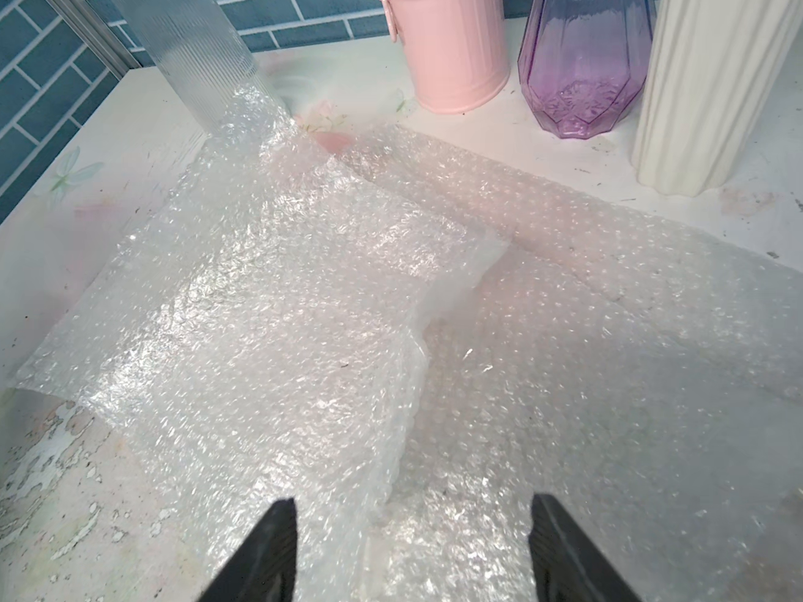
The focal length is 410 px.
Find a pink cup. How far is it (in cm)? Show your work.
Pixel: (443, 1)
Endpoints: (385, 14), (503, 14)
Span in pixels = 503 - 385 = 118 px
Real span ≈ 9.5 cm
Distance = focal length × real span / span in pixels = 410 × 9.5 / 118 = 33.0 cm
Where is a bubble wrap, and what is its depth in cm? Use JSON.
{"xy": [239, 343], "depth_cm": 32.1}
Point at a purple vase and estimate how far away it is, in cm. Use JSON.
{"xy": [589, 22], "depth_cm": 25.7}
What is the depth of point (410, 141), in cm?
38.1
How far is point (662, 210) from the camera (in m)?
0.27
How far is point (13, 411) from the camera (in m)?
0.36
